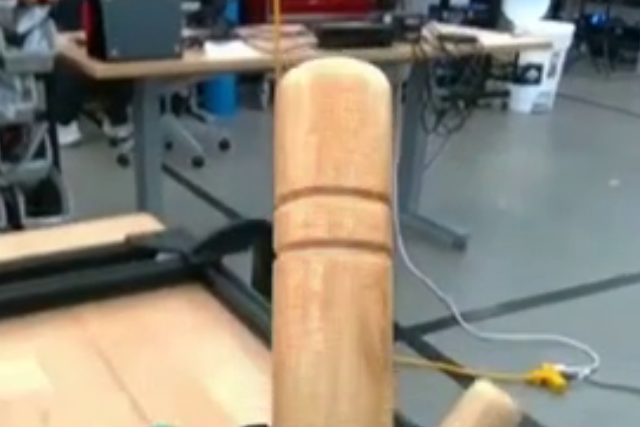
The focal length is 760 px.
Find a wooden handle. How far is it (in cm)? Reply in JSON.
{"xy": [334, 369], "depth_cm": 10.3}
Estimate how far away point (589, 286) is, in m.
2.767
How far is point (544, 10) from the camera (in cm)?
501.7
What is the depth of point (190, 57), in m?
2.252
